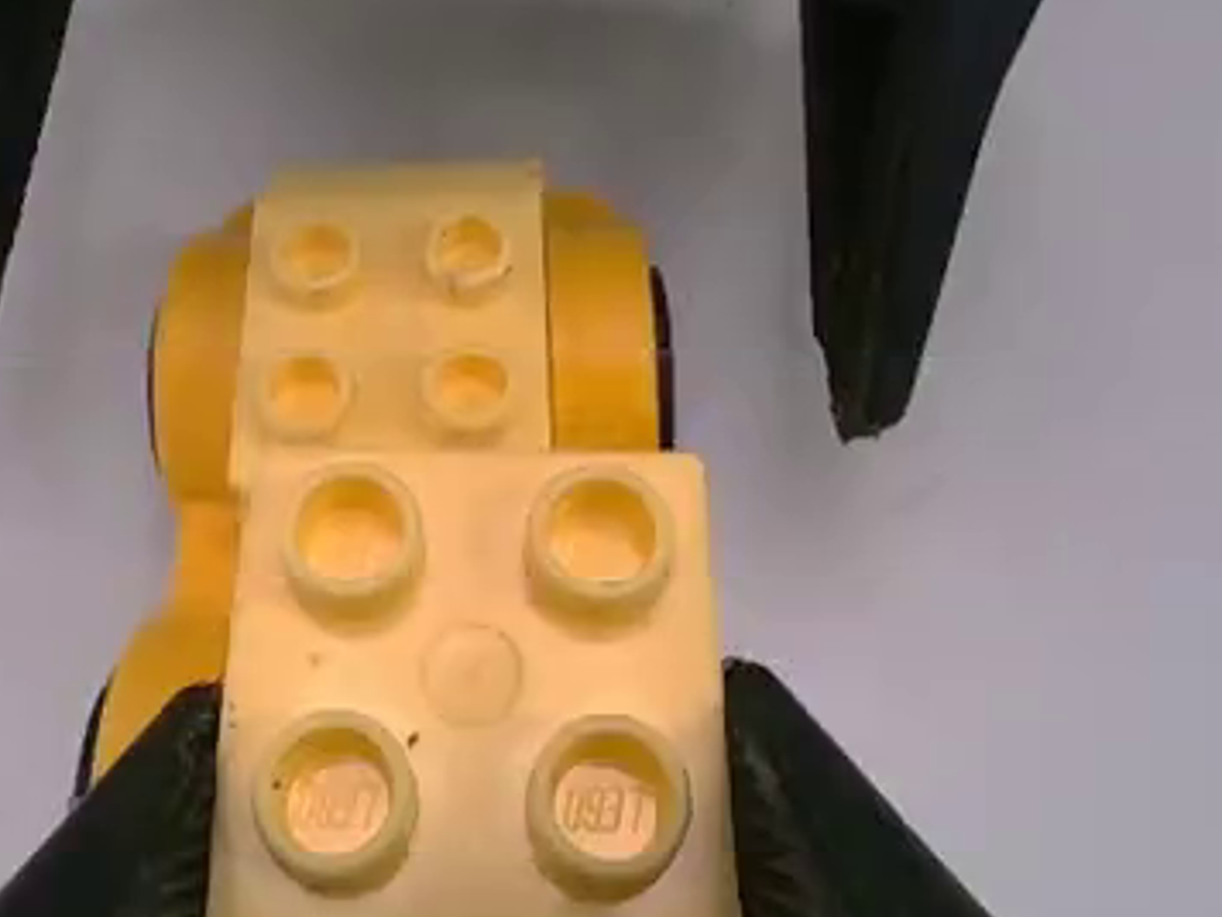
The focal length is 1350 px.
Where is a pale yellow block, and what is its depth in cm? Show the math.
Location: (454, 623)
Endpoints: (221, 762), (722, 762)
Apparent size = 722 − 221 = 501 px
Physical size ≈ 3.1 cm
Depth = focal length × physical size ÷ apparent size = 1350 × 3.1 ÷ 501 = 8.4 cm
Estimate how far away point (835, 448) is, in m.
0.17
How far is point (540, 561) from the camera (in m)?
0.09
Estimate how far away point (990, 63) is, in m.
0.13
